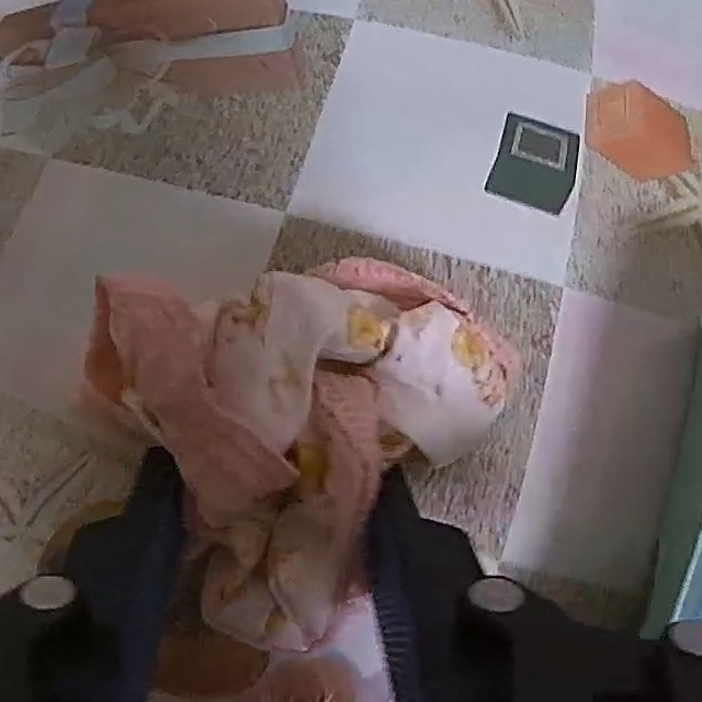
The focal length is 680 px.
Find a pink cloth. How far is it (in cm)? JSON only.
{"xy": [283, 395], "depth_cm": 10.5}
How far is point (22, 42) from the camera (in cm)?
18.9
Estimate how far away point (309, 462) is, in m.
0.11
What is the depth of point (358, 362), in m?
0.11
